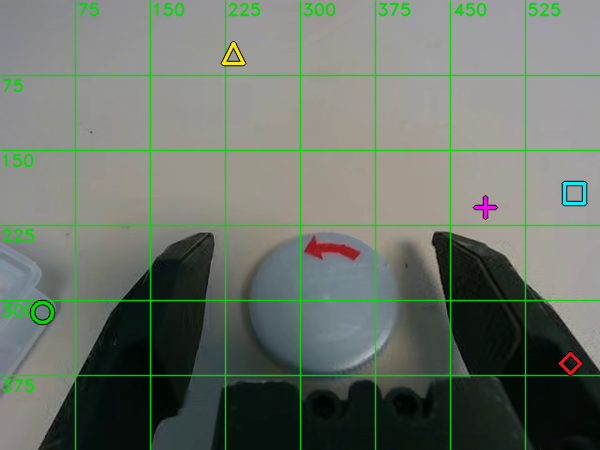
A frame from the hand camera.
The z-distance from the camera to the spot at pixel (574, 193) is 0.14 meters.
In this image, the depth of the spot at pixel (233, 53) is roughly 0.22 meters.
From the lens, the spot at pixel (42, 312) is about 0.13 meters away.
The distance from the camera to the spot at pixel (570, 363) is 0.07 meters.
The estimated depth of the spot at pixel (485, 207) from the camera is 0.14 meters.
